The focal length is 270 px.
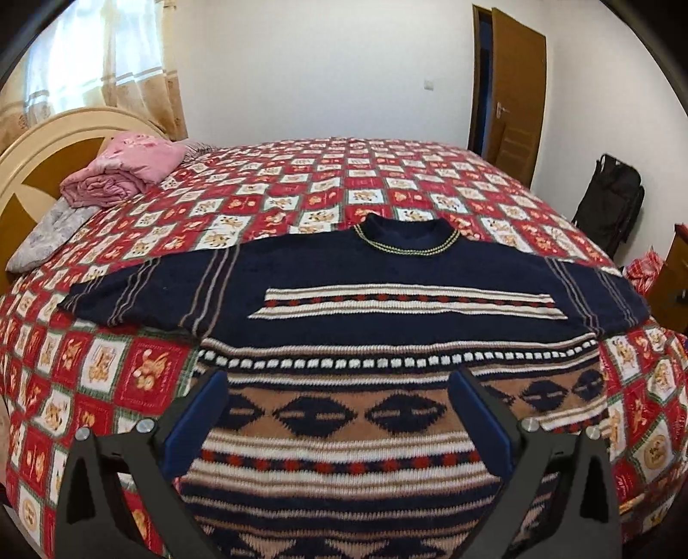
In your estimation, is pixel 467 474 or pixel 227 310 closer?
pixel 467 474

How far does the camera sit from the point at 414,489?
6.16 inches

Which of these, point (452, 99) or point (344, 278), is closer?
point (344, 278)

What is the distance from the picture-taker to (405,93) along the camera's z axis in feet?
5.531

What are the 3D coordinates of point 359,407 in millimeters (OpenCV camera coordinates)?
(19, 94, 205)

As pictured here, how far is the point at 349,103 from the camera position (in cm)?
173.4

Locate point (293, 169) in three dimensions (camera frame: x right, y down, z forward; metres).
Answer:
(-0.136, -0.391, 0.760)

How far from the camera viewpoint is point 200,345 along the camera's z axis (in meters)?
0.241

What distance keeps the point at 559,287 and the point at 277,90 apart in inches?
87.10

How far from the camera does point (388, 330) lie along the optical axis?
0.262 m

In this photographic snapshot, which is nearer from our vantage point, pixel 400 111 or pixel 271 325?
pixel 271 325

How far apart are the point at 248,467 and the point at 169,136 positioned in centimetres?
202.4

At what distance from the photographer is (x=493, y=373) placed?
21.7cm

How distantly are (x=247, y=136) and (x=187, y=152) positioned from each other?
818 millimetres

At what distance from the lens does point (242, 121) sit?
1713 millimetres

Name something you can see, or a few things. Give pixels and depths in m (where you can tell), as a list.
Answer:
- bed (327, 181): 0.639 m
- open brown door (516, 90)
- curtained window (99, 56)
- folded pink blanket (125, 172): 0.688 m
- navy sweater (387, 301): 0.291 m
- black bag (611, 207)

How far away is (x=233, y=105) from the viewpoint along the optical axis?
1.608 m

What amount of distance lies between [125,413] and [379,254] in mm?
376
